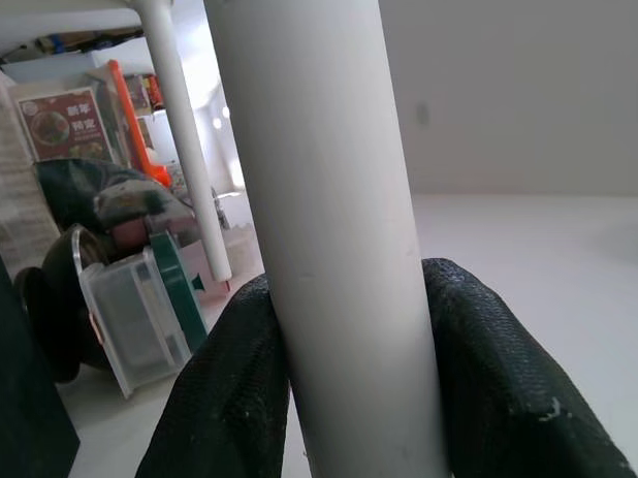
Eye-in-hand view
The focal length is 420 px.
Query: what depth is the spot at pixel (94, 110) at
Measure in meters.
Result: About 1.145 m from the camera.
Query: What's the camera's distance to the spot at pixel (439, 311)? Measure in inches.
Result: Depth: 2.9 in.
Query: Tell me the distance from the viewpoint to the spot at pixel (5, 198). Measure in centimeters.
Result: I'd say 107.7 cm.
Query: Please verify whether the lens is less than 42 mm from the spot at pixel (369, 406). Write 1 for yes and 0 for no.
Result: 0
